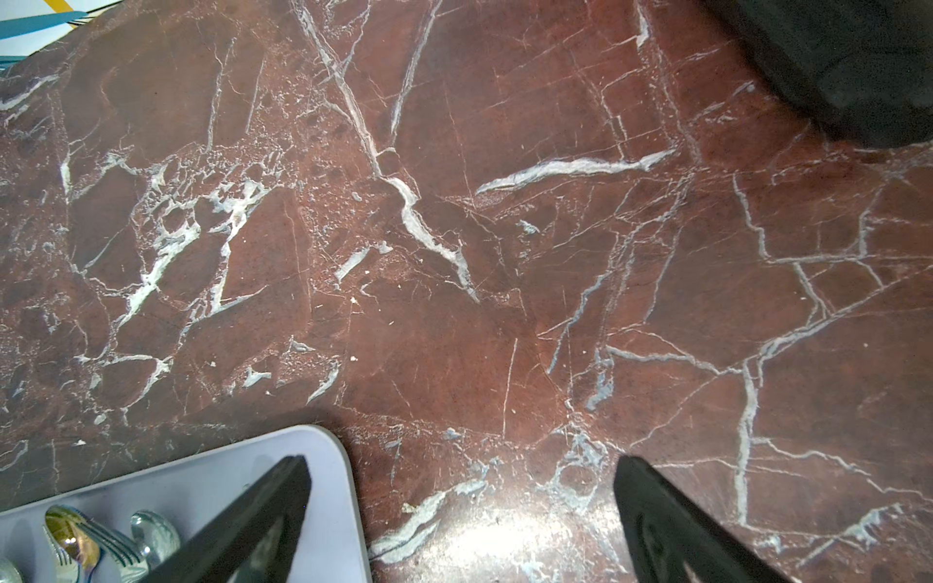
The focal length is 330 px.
(1) what move, relative to the hand itself, reaches the tray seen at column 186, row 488
Give it in cm.
Solution: Left by 21.2 cm; down by 15.5 cm; forward by 9.6 cm
(2) Report the spoon seen at column 157, row 539's offset above or below the gripper's aim line in the tool frame. Give it in cm.
Solution: Down by 17.5 cm
(3) If the end effector travels 10 cm straight along where it's pointed, does it stop short of the spoon seen at column 157, row 539?
Solution: No
